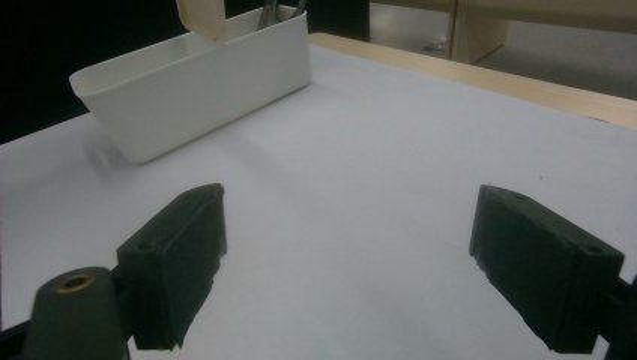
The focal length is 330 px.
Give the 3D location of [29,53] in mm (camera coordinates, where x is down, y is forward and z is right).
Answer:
(-257, 658, -584)

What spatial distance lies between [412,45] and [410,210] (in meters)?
2.249

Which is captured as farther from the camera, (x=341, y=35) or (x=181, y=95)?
(x=341, y=35)

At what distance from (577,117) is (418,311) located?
0.888 feet

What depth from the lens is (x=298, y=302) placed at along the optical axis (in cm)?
22.1

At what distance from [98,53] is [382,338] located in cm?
84.7

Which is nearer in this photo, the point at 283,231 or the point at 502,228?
the point at 502,228

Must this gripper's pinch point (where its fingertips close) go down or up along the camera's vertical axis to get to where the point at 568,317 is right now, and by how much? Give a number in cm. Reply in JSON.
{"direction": "down", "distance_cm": 2.2}

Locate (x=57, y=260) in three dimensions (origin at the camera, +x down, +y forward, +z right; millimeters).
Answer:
(70, 283, -227)

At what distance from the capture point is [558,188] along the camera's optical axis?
0.260 m

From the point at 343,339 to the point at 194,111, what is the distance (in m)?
0.296

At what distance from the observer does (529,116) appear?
0.337 metres

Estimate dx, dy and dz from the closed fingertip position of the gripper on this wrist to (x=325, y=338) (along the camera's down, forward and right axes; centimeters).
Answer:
(9.1, 8.8, -0.4)

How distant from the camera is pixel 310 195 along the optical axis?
297 mm

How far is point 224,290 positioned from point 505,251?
20.1 centimetres

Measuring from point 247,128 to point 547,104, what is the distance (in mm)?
359

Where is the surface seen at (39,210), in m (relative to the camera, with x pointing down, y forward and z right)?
(0.032, 0.338, -0.290)

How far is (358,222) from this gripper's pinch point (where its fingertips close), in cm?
15.7

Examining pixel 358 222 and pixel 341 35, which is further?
pixel 341 35

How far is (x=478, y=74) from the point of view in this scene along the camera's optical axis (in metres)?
0.464

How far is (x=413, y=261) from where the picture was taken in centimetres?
23.1

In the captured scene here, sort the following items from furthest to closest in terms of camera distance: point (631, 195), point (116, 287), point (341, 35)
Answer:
point (341, 35), point (631, 195), point (116, 287)

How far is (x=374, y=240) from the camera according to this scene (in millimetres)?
250

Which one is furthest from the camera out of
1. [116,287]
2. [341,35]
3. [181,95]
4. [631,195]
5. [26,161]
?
[341,35]

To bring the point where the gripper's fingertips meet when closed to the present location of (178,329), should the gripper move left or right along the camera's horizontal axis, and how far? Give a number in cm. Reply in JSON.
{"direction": "left", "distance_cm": 3.9}

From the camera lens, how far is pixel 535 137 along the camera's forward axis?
12.21 inches

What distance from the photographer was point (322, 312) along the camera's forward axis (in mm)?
213
